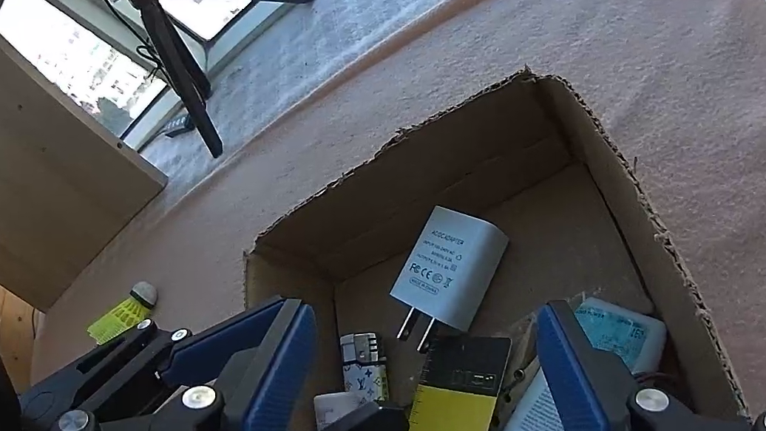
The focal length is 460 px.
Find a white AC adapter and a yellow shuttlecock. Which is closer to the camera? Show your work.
White AC adapter: at (449, 269), depth ≈ 18.9 cm
Yellow shuttlecock: at (123, 313), depth ≈ 35.0 cm
Compare the depths: 18.9 < 35.0
Closer: white AC adapter
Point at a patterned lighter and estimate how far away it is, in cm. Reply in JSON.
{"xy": [363, 361], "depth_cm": 20.4}
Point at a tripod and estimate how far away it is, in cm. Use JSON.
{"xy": [174, 50], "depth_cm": 37.3}
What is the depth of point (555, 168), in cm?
20.5
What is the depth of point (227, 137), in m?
0.43
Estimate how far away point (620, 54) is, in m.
0.22
